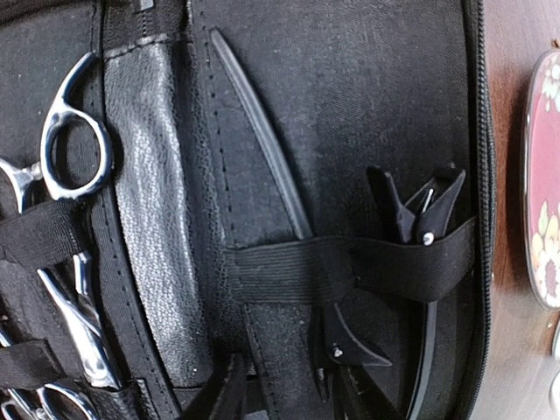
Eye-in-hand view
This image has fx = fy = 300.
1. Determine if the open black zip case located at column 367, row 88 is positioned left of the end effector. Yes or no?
no
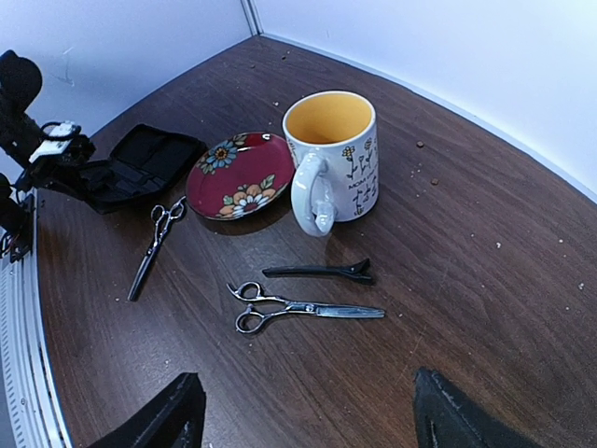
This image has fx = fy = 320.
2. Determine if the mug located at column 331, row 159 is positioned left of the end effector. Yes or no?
no
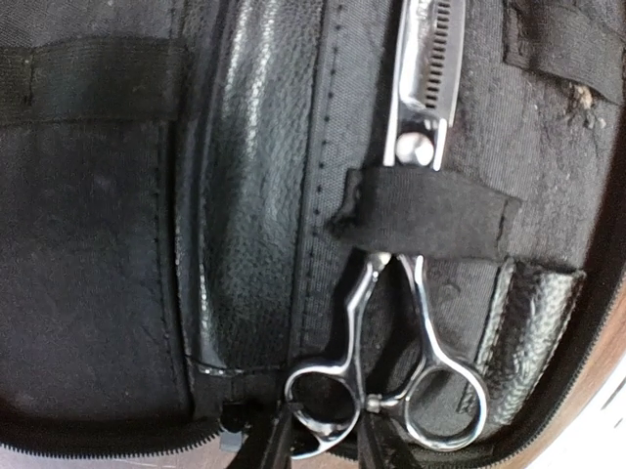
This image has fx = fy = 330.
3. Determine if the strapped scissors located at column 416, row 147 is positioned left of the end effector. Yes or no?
no
